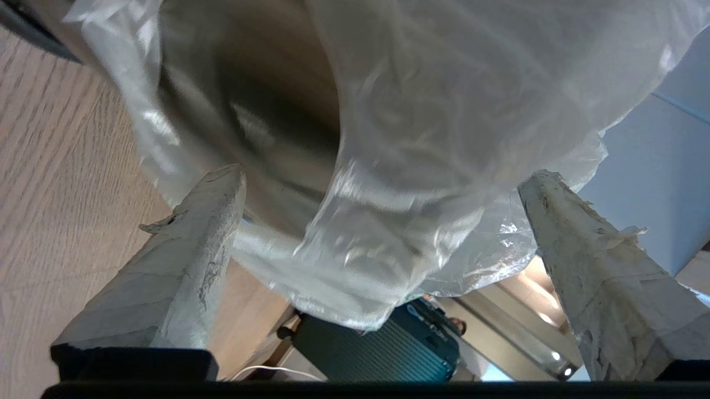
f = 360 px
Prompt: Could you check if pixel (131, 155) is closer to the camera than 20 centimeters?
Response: No

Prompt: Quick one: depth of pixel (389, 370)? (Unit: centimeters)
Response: 140.3

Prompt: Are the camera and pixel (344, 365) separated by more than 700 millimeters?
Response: Yes

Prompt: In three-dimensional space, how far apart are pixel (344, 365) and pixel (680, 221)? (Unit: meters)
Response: 1.200

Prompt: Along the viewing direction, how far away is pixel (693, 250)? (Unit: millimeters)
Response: 846

